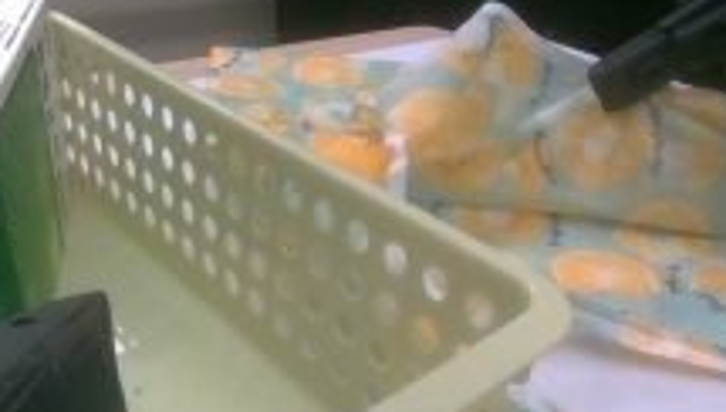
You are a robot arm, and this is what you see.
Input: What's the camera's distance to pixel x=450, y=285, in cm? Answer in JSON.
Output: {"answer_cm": 18.6}
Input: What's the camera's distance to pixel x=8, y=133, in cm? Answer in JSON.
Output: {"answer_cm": 22.2}
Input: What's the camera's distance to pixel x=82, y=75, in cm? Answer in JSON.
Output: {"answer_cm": 32.2}
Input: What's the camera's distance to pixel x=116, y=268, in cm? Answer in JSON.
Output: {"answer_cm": 30.4}
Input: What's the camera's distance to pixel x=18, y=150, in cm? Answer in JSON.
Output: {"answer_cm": 23.5}
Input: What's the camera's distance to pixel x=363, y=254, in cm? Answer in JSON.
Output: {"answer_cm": 20.9}
